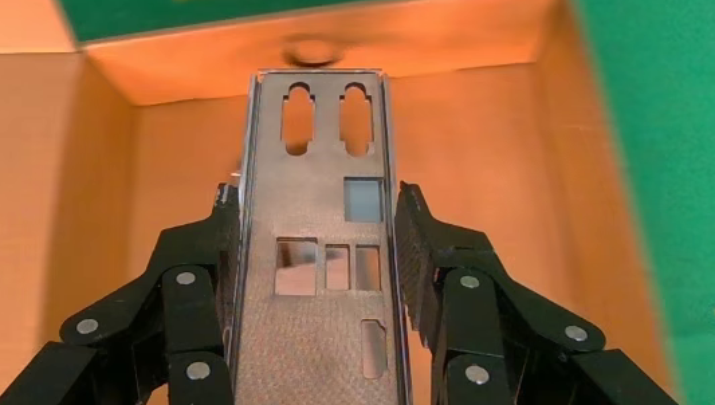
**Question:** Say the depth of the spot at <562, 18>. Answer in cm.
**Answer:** 22.3 centimetres

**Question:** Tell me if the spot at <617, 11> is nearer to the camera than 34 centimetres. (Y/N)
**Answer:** Y

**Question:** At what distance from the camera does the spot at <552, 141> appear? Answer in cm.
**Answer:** 23.9 centimetres

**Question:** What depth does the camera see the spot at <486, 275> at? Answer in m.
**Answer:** 0.124 metres

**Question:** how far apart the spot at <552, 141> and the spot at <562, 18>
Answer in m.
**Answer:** 0.047 metres

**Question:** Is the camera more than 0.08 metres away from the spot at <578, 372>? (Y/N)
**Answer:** Y

